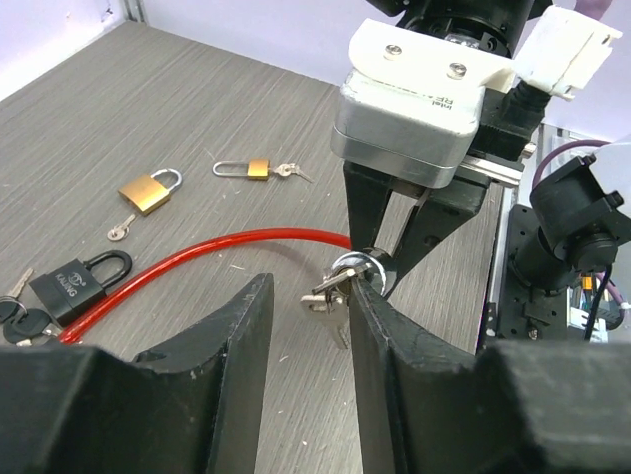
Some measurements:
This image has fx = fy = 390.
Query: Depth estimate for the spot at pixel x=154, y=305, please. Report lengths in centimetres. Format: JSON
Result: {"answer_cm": 39.8}
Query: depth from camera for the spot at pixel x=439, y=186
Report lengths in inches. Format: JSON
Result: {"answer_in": 5.0}
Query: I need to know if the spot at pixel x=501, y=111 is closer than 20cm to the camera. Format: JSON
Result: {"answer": true}
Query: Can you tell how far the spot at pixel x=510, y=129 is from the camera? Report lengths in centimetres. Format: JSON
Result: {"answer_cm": 11.3}
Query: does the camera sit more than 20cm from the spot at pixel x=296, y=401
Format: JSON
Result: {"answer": true}
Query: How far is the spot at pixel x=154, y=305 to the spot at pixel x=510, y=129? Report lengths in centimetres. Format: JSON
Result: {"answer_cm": 37.4}
